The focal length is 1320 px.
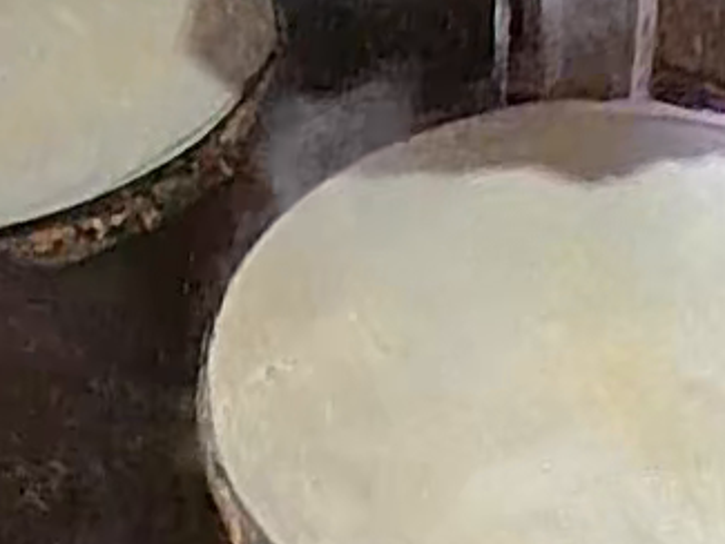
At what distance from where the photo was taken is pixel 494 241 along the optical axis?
715 millimetres

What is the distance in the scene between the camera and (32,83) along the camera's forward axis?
884 mm

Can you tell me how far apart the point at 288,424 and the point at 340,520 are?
6.2 cm

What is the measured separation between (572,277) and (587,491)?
133 mm

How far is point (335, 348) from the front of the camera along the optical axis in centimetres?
66.7

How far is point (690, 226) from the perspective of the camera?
27.34 inches

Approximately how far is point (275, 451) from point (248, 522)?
0.04 metres

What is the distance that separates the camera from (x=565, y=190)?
2.433 feet

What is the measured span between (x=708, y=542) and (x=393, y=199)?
278mm

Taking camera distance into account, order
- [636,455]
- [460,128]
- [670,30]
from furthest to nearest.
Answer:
[670,30], [460,128], [636,455]

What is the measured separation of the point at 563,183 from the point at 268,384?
0.21m

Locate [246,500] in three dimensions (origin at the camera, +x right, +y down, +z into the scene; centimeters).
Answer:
(-5.4, 10.7, 61.2)

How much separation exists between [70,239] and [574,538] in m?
0.37

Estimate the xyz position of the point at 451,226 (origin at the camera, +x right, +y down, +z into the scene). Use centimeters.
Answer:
(4.9, -2.5, 73.1)

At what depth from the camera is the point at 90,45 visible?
0.92 meters

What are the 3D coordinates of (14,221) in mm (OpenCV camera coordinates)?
(-207, -30, 780)

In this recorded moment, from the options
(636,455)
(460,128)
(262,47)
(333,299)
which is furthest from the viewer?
(262,47)

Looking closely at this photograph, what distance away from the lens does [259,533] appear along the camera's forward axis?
60.3 cm

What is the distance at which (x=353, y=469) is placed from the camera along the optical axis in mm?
617

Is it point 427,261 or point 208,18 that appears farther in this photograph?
point 208,18

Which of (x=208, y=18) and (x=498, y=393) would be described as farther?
(x=208, y=18)

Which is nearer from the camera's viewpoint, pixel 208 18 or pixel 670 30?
pixel 208 18

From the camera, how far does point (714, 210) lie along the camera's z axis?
27.89 inches
